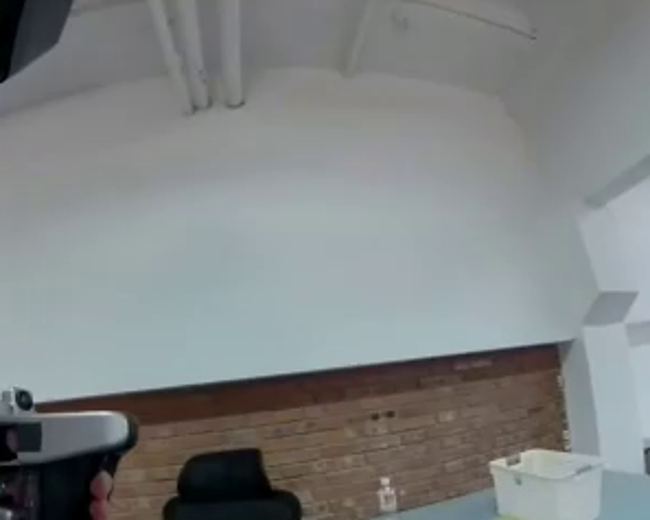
Is the black chair at (228, 492) nearer the camera than the surface at (128, 348), or is it the reverse?
A. the black chair at (228, 492) B. the surface at (128, 348)
A
Is the surface at (292, 400) nearer the camera than the bottle at (384, 499), or is it the reverse?
A. the bottle at (384, 499) B. the surface at (292, 400)
A
Is the surface at (93, 440) nearer the camera than the surface at (211, 280), or is it the reverse?
A. the surface at (211, 280) B. the surface at (93, 440)
B
Is the surface at (193, 337) nearer the camera than the surface at (445, 154), or is it the reverse?
A. the surface at (445, 154) B. the surface at (193, 337)
B
